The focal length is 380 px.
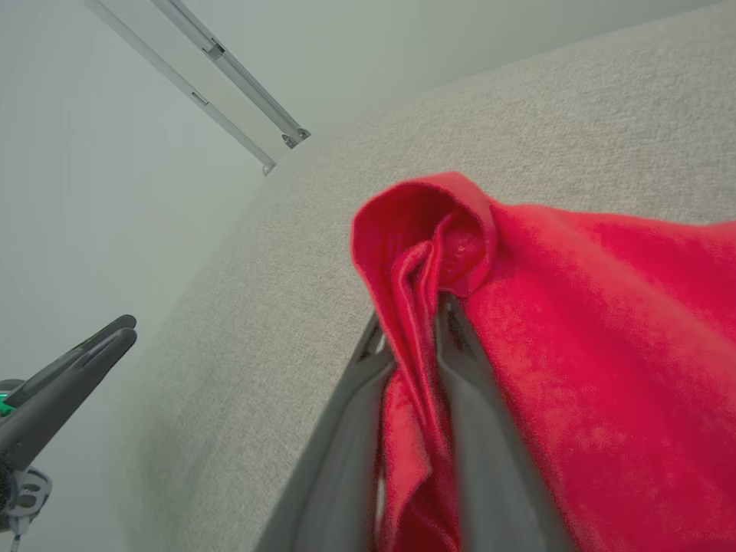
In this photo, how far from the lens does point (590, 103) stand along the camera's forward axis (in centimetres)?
21.1

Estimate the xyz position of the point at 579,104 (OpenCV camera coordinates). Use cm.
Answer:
(12.8, -10.4, 21.6)

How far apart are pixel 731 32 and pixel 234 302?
0.398 metres

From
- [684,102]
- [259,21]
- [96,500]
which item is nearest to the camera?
[684,102]

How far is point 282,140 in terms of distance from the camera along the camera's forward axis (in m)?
1.027

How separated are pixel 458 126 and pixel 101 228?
0.689 meters

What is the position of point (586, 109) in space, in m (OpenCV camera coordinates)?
(0.128, -0.099, 0.210)

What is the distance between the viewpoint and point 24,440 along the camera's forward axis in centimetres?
19.6

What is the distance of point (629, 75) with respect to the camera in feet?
0.678

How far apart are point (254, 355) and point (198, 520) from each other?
0.348ft

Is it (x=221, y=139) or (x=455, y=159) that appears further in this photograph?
(x=221, y=139)

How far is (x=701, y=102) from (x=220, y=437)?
0.338 metres

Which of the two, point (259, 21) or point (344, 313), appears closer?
point (344, 313)

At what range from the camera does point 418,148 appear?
0.996 feet

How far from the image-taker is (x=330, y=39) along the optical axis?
2.410 ft

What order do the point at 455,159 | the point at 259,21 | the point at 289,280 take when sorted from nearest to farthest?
the point at 455,159, the point at 289,280, the point at 259,21

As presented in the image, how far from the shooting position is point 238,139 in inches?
37.30

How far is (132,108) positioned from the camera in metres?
0.737

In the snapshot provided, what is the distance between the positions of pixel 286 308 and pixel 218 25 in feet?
2.760

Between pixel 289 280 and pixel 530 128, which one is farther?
pixel 289 280

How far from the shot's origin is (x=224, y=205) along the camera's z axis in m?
0.917

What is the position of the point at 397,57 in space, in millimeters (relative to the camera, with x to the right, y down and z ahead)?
(55, -407, 692)

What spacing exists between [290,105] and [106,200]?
1.565 feet
